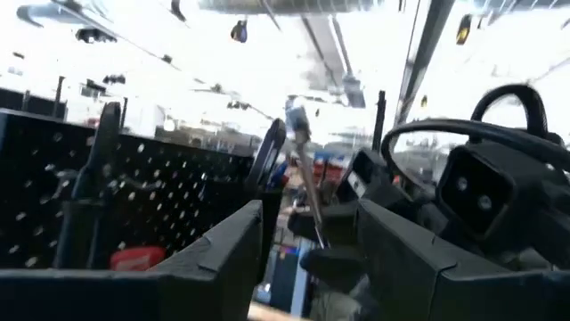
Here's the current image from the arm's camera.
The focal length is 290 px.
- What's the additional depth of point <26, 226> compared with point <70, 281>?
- 0.18 m
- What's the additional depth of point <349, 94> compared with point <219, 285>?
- 4.06 m
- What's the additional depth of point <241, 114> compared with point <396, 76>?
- 1.16 m
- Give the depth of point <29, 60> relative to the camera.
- 3.73 m
